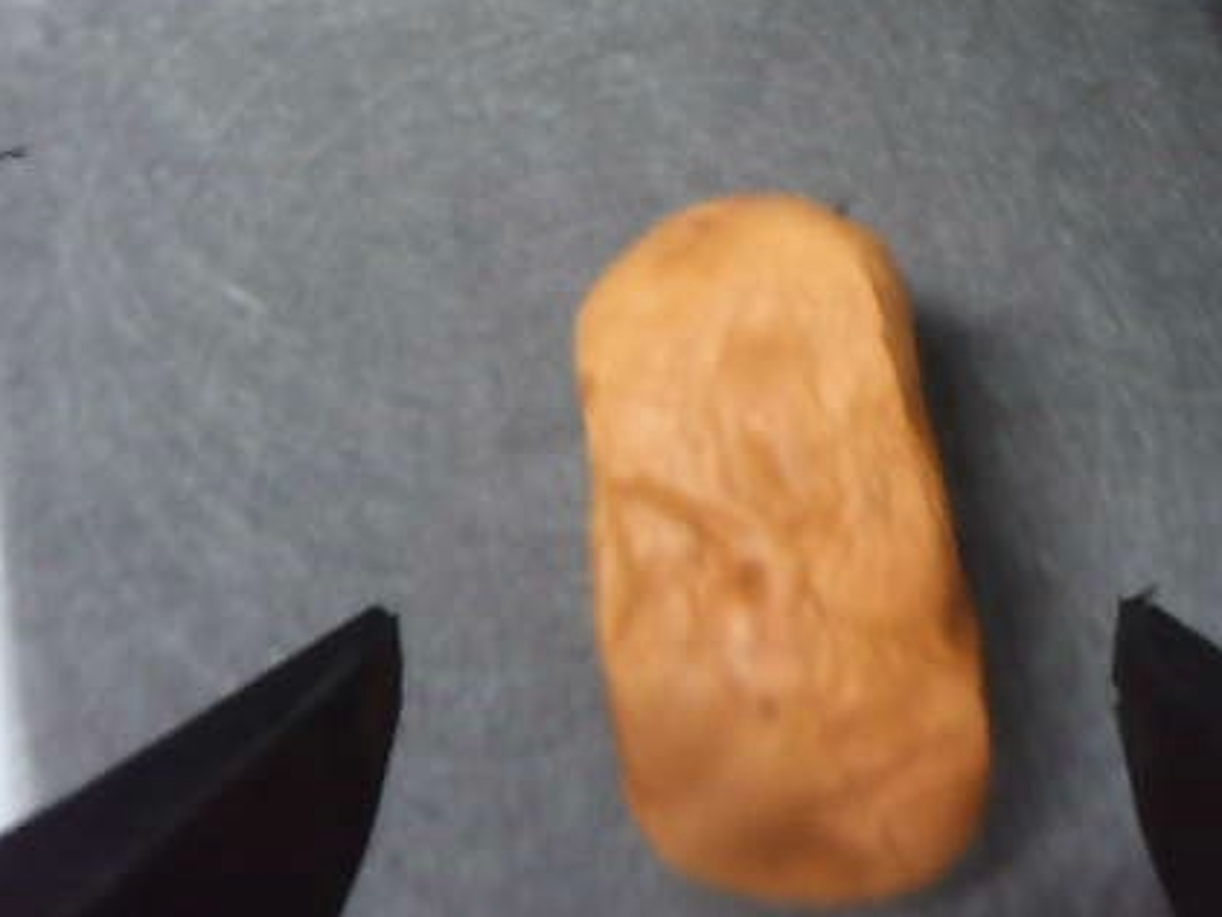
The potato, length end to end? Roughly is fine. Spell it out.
ten centimetres
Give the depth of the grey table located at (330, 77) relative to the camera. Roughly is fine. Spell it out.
twenty-three centimetres
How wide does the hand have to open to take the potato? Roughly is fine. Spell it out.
five centimetres
